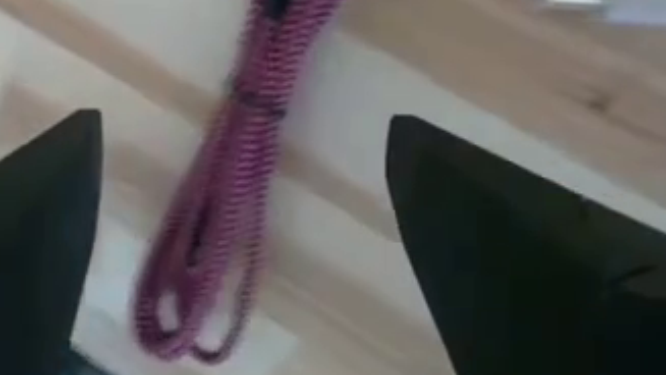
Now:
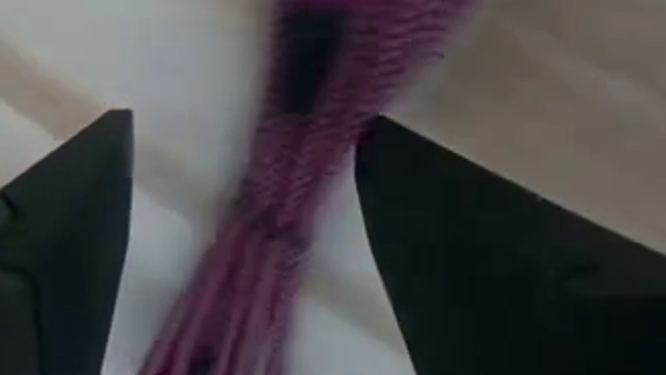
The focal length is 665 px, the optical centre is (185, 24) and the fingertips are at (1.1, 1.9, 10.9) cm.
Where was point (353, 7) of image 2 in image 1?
out of view
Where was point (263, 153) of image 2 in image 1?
[250, 55]
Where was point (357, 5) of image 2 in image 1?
out of view
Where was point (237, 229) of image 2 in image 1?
[229, 124]
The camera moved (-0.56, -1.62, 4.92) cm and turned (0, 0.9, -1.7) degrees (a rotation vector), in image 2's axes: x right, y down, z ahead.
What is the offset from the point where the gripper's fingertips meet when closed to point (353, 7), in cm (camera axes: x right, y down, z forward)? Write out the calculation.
Same point in image 1: out of view, so can't triangulate
Depth by eye ≈ 10.4 cm
Right of the camera = (x − centre x) × depth ÷ focal length = (353 − 185) × 10.4 ÷ 665 = 2.6 cm
Down from the camera = (y − centre y) × depth ÷ focal length = (7 − 24) × 10.4 ÷ 665 = -0.3 cm
Offset = (right, down, depth) − fingertips = (2.6, -0.3, 10.4) − (1.1, 1.9, 10.9) = (1.5, -2.2, -0.5) cm
Is that point where the fingertips would close? no
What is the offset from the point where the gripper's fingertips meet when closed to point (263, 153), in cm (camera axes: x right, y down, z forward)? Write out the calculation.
Same point in image 1: (250, 55)
Lens distortion: small
Without the rotation = (250, 55) rotated by (0, -0.9, 1.7) degrees = (239, 57)
Parallax in y = 57 − 153 = -96 px
Pixels from centre = 57 − 24 = 33 px
Depth = (focal length × move down − pixels from centre × move ahead) ÷ parallax = (665 × (-1.62) − 33 × 4.92) ÷ (-96) = (-1077.3 − 162.36) ÷ (-96) = -1239.66 ÷ (-96) = 12.9 cm
Right of the camera = (x − centre x) × depth ÷ focal length = (263 − 185) × 12.9 ÷ 665 = 1.5 cm
Down from the camera = (y − centre y) × depth ÷ focal length = (153 − 24) × 12.9 ÷ 665 = 2.5 cm
Offset = (right, down, depth) − fingertips = (1.5, 2.5, 12.9) − (1.1, 1.9, 10.9) = (0.4, 0.6, 2.0) cm
Is that point where the fingertips would close? no
